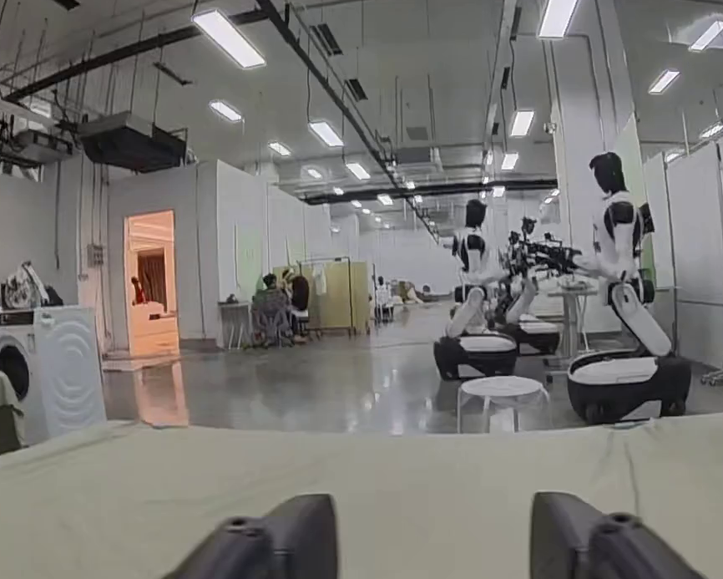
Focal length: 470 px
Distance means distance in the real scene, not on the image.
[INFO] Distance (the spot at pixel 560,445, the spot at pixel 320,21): 7.86m.
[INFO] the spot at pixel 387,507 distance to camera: 0.73m.
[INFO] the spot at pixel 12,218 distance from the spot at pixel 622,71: 9.61m.
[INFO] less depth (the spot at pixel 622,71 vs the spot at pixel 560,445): The spot at pixel 560,445.
